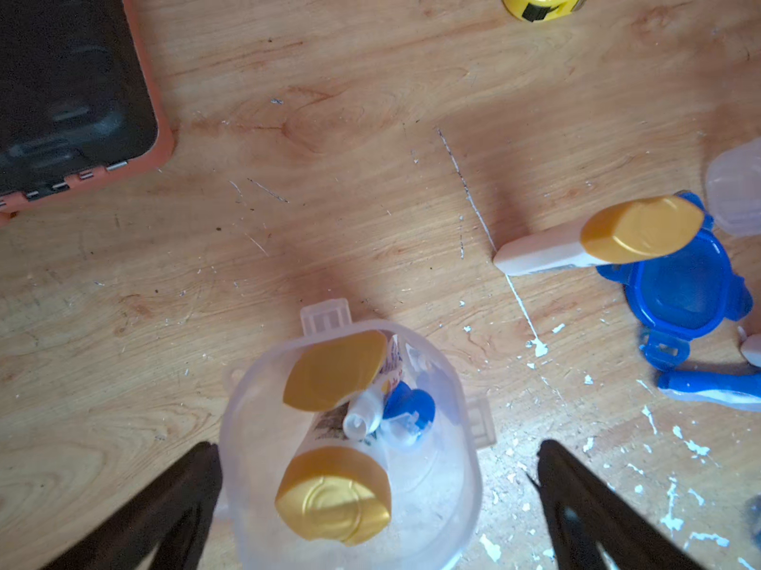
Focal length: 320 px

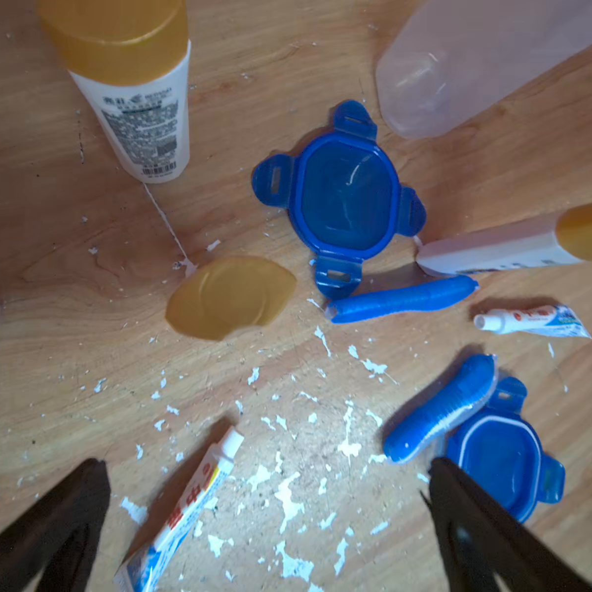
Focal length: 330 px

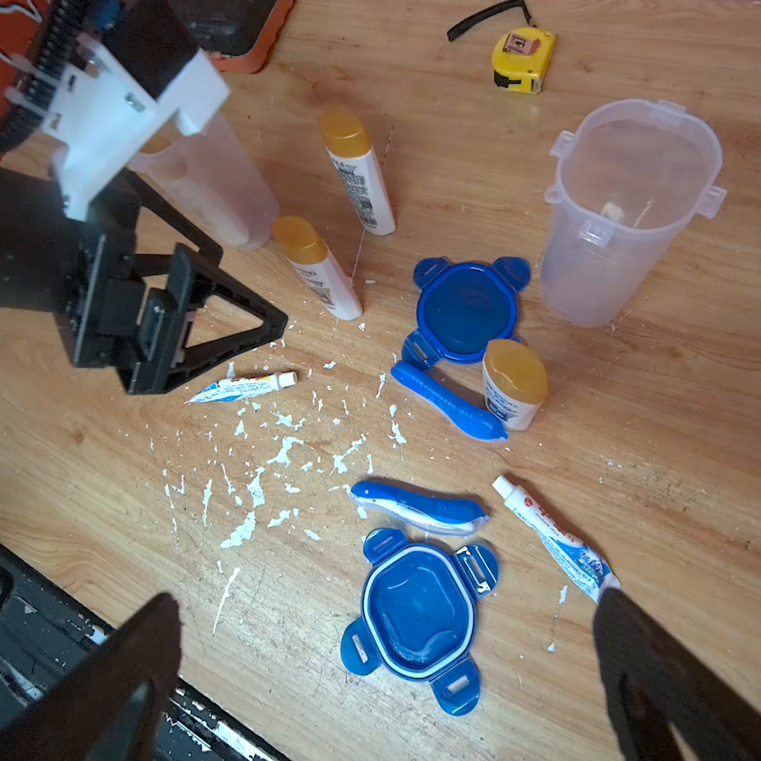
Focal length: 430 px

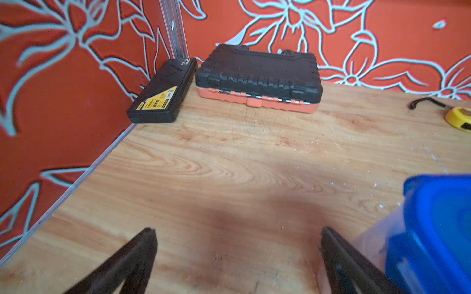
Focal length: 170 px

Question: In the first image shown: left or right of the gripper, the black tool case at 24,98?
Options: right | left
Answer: left

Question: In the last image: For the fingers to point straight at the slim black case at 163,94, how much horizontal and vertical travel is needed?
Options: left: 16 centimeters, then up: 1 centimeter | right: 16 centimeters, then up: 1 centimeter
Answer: left: 16 centimeters, then up: 1 centimeter

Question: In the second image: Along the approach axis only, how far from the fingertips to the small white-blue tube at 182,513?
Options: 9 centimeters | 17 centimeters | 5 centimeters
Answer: 5 centimeters

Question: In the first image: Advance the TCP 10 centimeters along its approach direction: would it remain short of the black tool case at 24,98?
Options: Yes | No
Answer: Yes

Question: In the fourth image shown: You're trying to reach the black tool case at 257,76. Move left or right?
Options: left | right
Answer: right

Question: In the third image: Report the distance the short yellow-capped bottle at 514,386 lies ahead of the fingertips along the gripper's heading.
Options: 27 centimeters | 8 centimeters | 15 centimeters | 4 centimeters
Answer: 15 centimeters

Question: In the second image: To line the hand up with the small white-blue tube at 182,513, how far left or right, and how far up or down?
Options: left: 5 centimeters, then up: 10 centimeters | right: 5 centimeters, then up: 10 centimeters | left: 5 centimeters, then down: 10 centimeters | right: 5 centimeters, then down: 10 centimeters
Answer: left: 5 centimeters, then down: 10 centimeters

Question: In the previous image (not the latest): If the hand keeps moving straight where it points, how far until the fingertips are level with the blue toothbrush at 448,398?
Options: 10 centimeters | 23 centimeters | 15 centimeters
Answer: 23 centimeters

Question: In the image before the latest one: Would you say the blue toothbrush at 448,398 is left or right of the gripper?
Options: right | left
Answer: right

